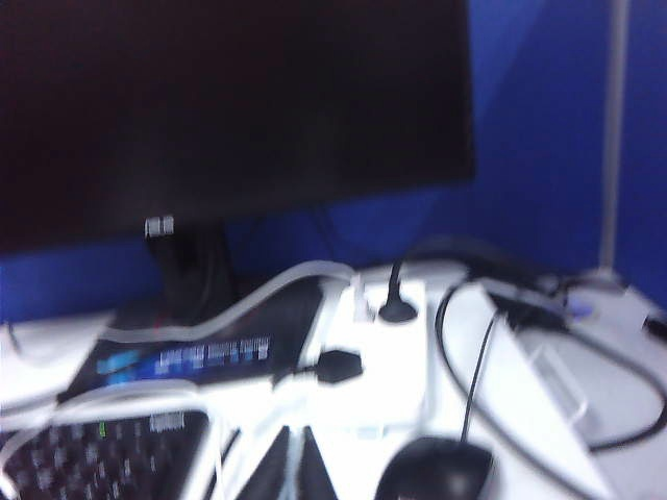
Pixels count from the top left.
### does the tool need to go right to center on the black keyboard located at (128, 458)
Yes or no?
No

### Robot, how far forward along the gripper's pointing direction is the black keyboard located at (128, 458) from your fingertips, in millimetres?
Close to 157 millimetres.

